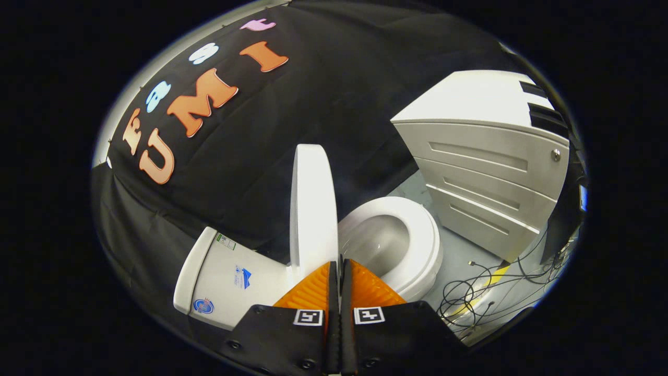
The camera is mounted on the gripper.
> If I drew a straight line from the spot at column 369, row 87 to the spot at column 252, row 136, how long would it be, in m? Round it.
0.74 m
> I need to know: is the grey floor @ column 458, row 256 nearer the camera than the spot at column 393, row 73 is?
yes
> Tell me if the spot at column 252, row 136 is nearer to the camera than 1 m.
yes
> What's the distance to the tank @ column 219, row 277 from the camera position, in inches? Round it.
12 in
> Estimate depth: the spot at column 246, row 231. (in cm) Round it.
105 cm
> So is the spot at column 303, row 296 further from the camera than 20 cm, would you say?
no
